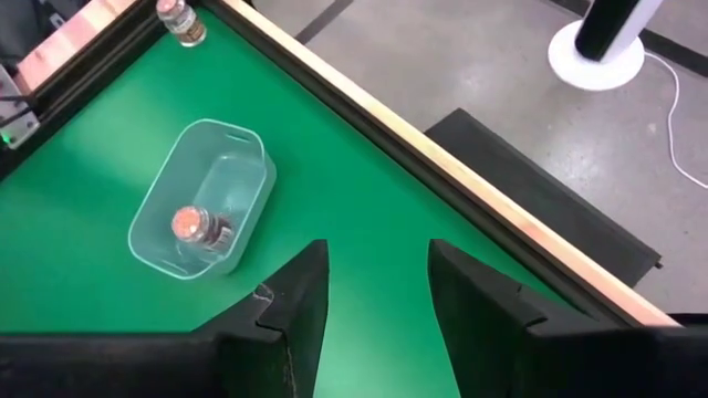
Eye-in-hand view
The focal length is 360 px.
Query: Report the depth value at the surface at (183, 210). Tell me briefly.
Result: 0.346 m, roughly.
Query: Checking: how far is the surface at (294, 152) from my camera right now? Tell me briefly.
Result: Somewhere near 0.415 m.
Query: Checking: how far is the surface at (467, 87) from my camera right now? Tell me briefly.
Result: The depth is 1.347 m.
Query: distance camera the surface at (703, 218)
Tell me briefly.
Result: The surface at (703, 218) sits about 1.052 m away.
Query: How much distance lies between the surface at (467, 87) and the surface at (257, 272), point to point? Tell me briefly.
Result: Around 1.209 m.
